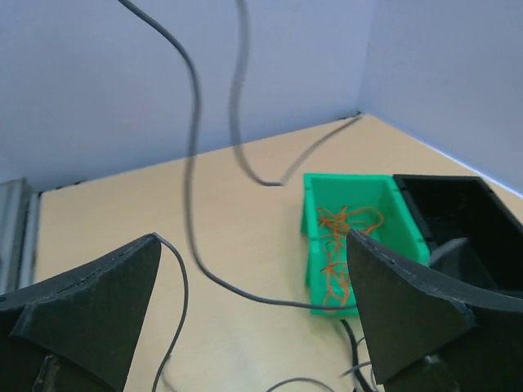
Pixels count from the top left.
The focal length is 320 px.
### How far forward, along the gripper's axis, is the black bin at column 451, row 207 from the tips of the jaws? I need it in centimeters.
20.0 centimeters

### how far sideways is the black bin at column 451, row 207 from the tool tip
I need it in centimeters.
27.4 centimeters to the right

